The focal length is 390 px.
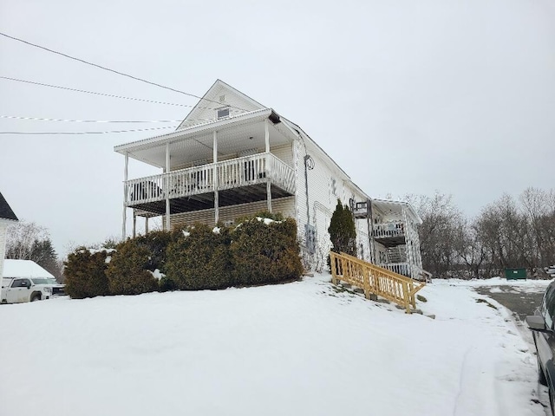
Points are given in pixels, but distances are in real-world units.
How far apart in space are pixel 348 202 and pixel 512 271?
12.7 meters

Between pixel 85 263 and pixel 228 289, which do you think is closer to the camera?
pixel 228 289

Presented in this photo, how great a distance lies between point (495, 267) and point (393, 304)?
34.2 m

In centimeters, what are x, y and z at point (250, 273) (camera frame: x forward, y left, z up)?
(1066, 74, -179)

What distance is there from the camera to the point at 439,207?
42250 millimetres

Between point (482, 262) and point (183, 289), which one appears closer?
point (183, 289)

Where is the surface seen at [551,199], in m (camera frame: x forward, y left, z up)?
(39.75, -27.90, 0.84)

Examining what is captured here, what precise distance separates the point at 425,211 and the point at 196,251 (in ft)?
119

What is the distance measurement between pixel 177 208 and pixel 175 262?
6.56 metres

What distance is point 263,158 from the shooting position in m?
14.0

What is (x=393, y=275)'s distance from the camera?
10875 millimetres

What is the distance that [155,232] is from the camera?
39.5ft

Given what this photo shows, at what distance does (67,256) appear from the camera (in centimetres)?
1244

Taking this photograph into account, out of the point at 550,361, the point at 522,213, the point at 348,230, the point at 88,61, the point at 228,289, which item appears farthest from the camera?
the point at 522,213

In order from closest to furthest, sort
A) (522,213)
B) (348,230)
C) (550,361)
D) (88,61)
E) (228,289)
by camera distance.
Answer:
(550,361) < (228,289) < (88,61) < (348,230) < (522,213)

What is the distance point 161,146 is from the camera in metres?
16.6

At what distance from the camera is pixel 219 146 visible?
1716 centimetres

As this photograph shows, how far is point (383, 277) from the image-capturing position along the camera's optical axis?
36.1 ft

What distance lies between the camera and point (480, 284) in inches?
961

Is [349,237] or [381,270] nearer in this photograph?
[381,270]

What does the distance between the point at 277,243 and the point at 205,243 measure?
2.14 m

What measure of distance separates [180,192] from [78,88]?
5004 mm

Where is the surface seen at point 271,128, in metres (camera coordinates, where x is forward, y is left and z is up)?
(15.37, 0.22, 3.12)
